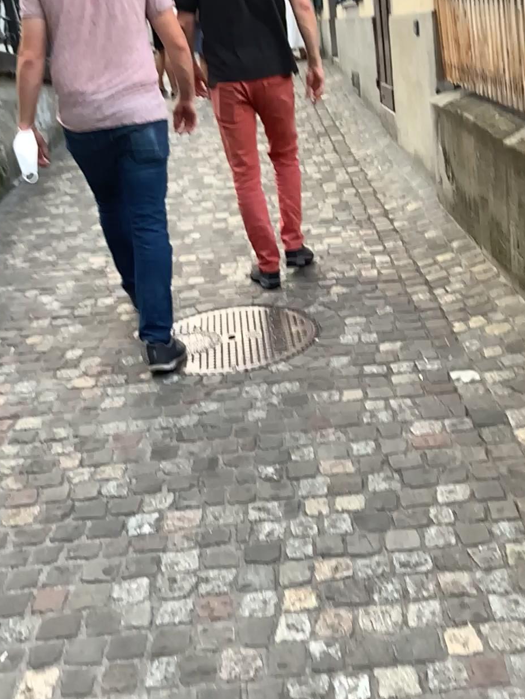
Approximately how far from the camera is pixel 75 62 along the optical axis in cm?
325

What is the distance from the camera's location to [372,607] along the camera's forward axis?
2169mm

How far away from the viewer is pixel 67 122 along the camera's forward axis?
11.0ft

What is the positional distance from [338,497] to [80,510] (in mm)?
757

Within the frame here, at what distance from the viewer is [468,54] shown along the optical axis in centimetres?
438

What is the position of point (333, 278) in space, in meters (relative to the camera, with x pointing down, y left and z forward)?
(-0.34, -0.34, 4.29)

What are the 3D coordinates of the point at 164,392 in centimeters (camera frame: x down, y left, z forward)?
(16, 36, 338)

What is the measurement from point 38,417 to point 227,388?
686 mm

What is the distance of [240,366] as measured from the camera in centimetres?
352

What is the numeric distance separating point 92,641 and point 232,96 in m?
2.59

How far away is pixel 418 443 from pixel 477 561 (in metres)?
0.61

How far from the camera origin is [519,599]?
2.13m

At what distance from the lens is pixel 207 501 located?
2.66 m

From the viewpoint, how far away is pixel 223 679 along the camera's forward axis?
2.02 m

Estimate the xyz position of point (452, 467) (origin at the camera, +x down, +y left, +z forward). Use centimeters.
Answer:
(35, -56, 268)

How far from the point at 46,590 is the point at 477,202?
2825 mm

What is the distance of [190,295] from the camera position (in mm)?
4339
